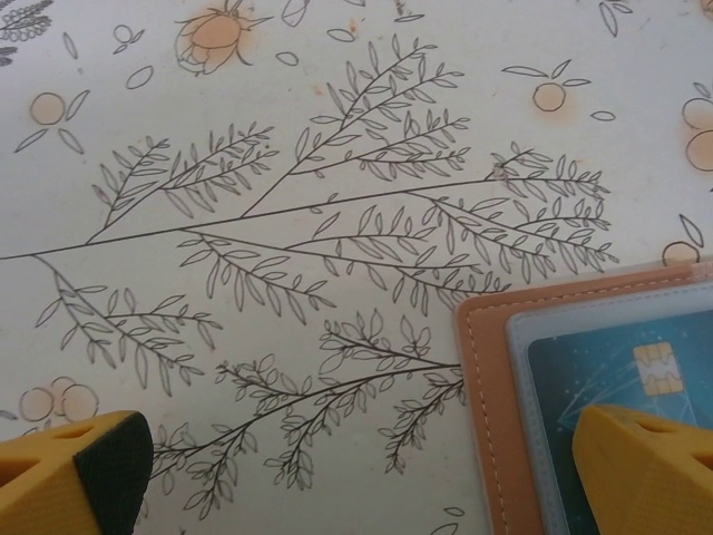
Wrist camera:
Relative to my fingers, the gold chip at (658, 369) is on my right.
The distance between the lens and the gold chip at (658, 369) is 0.103 meters.
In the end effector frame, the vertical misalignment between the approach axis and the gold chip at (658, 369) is 0.006 meters up.
